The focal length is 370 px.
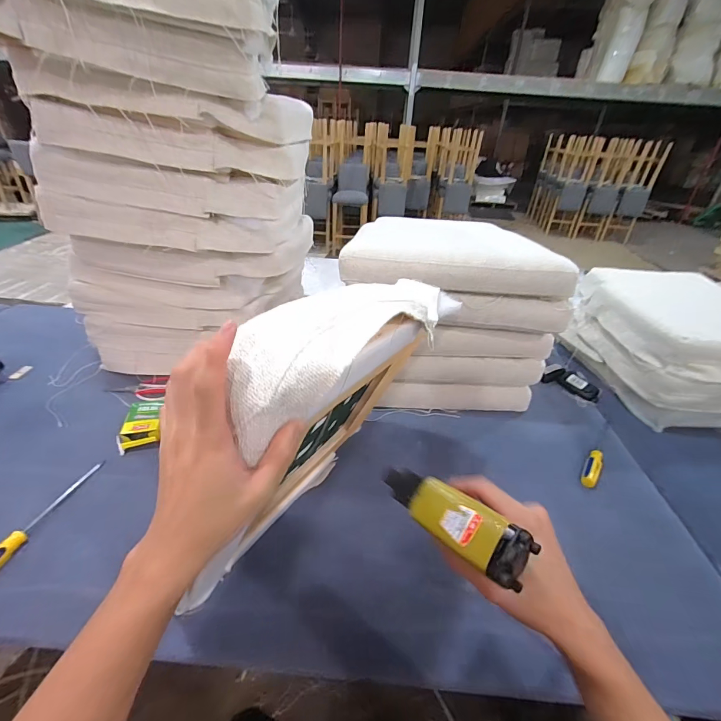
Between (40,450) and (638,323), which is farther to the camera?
(638,323)

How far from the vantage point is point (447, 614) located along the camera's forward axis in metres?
0.550

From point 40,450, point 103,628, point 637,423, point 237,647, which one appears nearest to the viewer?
point 103,628

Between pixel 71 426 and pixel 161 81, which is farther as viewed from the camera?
pixel 71 426

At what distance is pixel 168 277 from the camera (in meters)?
0.869

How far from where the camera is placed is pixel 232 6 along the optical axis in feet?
1.870

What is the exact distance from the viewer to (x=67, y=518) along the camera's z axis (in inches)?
27.14

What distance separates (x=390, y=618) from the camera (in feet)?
1.809

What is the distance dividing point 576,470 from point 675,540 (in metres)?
0.200

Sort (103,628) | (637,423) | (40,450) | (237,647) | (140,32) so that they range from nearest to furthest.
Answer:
(103,628), (237,647), (140,32), (40,450), (637,423)

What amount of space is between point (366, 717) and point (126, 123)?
1.506 meters

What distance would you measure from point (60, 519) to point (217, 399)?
2.217 ft

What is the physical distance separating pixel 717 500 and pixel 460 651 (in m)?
0.646

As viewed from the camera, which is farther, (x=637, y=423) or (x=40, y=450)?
(x=637, y=423)

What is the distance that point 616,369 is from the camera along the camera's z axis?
1.028m

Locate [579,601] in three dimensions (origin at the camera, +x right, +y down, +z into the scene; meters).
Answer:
(0.181, 0.198, 0.301)

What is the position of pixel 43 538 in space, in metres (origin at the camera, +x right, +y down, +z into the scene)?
(-0.566, 0.317, 0.653)

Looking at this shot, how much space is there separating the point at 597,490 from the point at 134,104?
4.012ft

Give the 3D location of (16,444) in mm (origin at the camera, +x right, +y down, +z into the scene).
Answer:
(-749, 183, 796)

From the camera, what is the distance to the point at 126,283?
0.881 meters

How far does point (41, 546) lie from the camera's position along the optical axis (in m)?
0.649

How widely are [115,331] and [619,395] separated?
4.551ft

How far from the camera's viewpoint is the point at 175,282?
2.878ft
